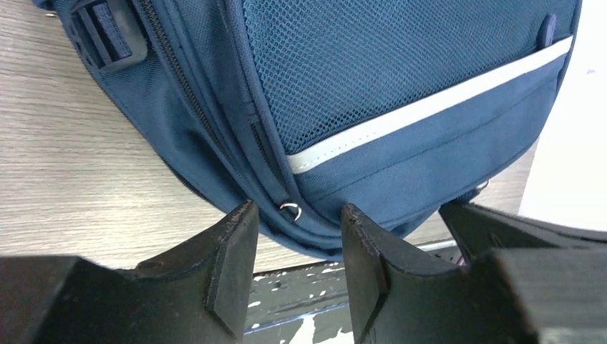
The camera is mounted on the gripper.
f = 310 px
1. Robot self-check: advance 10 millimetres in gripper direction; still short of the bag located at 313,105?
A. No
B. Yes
B. Yes
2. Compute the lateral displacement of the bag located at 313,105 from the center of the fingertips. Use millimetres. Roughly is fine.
right: 7 millimetres
